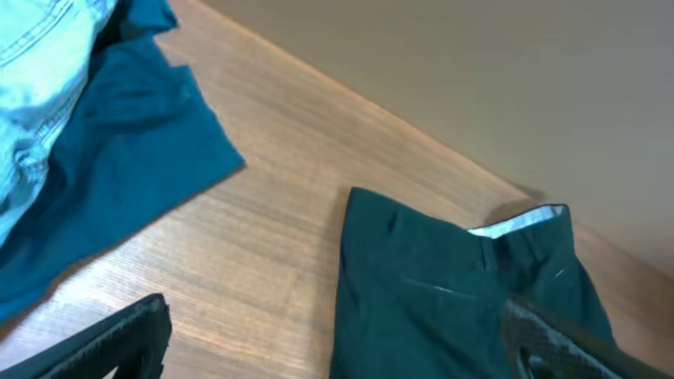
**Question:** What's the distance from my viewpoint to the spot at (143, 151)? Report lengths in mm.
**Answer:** 346 millimeters

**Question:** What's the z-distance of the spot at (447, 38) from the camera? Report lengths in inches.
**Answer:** 15.7 inches

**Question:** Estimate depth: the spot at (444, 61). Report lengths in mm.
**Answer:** 427 millimeters

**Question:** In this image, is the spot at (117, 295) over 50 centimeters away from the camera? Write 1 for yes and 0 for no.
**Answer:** 0

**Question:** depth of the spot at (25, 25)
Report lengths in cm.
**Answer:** 30.6 centimeters

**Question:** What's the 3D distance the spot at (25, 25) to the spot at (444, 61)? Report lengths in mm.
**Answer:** 433 millimeters

